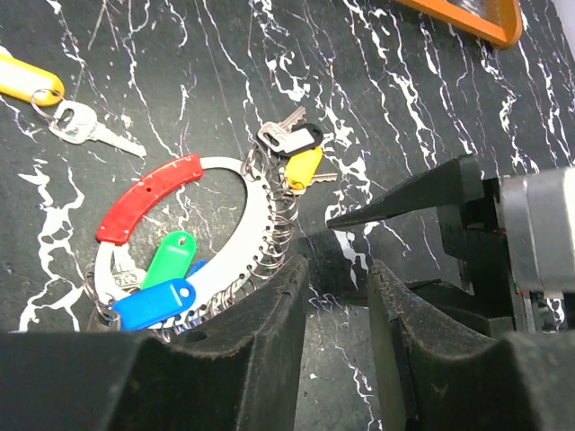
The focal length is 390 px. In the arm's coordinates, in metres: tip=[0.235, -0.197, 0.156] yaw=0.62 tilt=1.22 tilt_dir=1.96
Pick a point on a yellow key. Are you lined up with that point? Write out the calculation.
Yellow key: pixel (4, 74)
Spot straight below the gripper: (229, 292)
Offset right in the picture ≈ -0.142 m
Offset up in the picture ≈ 0.116 m
Picture right, in the arm's axes = (cos(yaw), sin(yaw)) = (cos(0.62), sin(0.62)) = (0.814, 0.581)
Picture up, in the arm's axes = (-sin(yaw), cos(yaw)) = (-0.581, 0.814)
Move = offset right * picture right + offset up * picture up = -0.142 * (0.814, 0.581) + 0.116 * (-0.581, 0.814) = (-0.183, 0.012) m
Target = tip + move = (0.235, -0.197) + (-0.183, 0.012) = (0.052, -0.185) m
Length of the move = sqrt((-0.183)^2 + 0.012^2) = 0.183 m
Lined up (within 0.02 m)? 0.183 >= 0.02, so no
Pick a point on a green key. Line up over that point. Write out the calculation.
Green key: pixel (176, 250)
Spot straight below the gripper: (229, 292)
Offset right in the picture ≈ -0.040 m
Offset up in the picture ≈ 0.022 m
Picture right, in the arm's axes = (cos(yaw), sin(yaw)) = (cos(0.62), sin(0.62)) = (0.814, 0.581)
Picture up, in the arm's axes = (-sin(yaw), cos(yaw)) = (-0.581, 0.814)
Move = offset right * picture right + offset up * picture up = -0.040 * (0.814, 0.581) + 0.022 * (-0.581, 0.814) = (-0.045, -0.005) m
Target = tip + move = (0.235, -0.197) + (-0.045, -0.005) = (0.190, -0.202) m
Length of the move = sqrt((-0.045)^2 + (-0.005)^2) = 0.045 m
Lined up to begin with (within 0.02 m)? 0.045 >= 0.02, so no
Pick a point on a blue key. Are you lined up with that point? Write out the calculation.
Blue key: pixel (163, 301)
Spot straight below the gripper: (229, 292)
Offset right in the picture ≈ -0.044 m
Offset up in the picture ≈ -0.008 m
Picture right, in the arm's axes = (cos(yaw), sin(yaw)) = (cos(0.62), sin(0.62)) = (0.814, 0.581)
Picture up, in the arm's axes = (-sin(yaw), cos(yaw)) = (-0.581, 0.814)
Move = offset right * picture right + offset up * picture up = -0.044 * (0.814, 0.581) + (-0.008) * (-0.581, 0.814) = (-0.031, -0.032) m
Target = tip + move = (0.235, -0.197) + (-0.031, -0.032) = (0.204, -0.229) m
Length of the move = sqrt((-0.031)^2 + (-0.032)^2) = 0.045 m
Lined up (within 0.02 m)? 0.045 >= 0.02, so no
